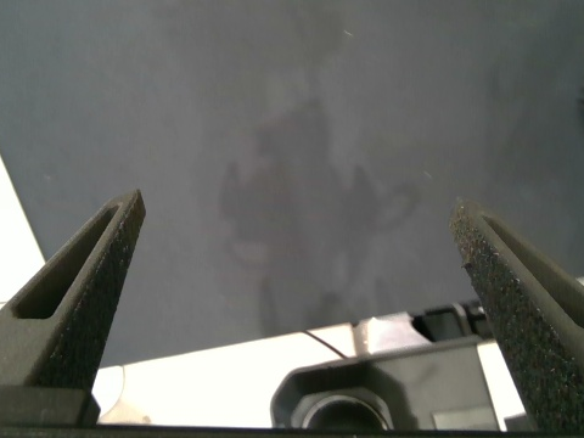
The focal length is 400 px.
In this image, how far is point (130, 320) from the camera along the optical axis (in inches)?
15.06

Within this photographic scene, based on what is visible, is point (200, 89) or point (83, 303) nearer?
point (83, 303)

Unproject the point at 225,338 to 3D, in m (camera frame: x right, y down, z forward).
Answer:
(-0.066, 0.119, 0.388)

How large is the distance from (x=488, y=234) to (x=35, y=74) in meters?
0.366

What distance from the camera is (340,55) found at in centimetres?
32.0

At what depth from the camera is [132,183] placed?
13.59 inches

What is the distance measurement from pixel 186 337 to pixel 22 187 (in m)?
0.210

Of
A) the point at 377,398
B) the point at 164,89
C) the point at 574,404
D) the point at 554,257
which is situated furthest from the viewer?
the point at 377,398

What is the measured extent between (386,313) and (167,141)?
0.839ft

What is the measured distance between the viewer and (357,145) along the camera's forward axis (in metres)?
0.340

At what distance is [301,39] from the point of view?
31.7 centimetres

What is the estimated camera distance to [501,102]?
33.2 cm

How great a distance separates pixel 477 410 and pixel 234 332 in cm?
27.5

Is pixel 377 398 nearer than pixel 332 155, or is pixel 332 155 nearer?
pixel 332 155

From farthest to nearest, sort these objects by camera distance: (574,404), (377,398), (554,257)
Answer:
(377,398) → (554,257) → (574,404)

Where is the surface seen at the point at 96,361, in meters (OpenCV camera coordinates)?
(-0.045, 0.033, 0.087)

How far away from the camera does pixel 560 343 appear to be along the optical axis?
79 millimetres

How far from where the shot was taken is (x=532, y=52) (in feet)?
1.057

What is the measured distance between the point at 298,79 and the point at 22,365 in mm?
301

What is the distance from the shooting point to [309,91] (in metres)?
0.328

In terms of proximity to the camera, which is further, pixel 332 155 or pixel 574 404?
pixel 332 155

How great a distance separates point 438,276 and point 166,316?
0.262 metres

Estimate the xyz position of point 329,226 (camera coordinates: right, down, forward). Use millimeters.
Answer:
(32, 7, 358)
